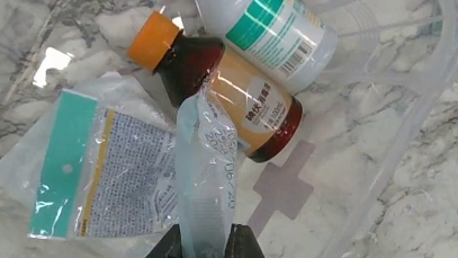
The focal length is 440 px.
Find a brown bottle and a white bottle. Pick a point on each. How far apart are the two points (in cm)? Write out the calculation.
Brown bottle: at (265, 113), depth ≈ 24.0 cm
White bottle: at (247, 8), depth ≈ 22.7 cm
Gap across the image ≈ 5.3 cm
Depth gap = 24.0 − 22.7 = 1.3 cm
Straight-line distance = √(gap across the image² + depth gap²) = √(5.3² + 1.3²) = 5.5 cm
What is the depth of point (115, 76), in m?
0.252
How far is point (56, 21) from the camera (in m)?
0.242
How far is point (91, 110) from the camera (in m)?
0.232
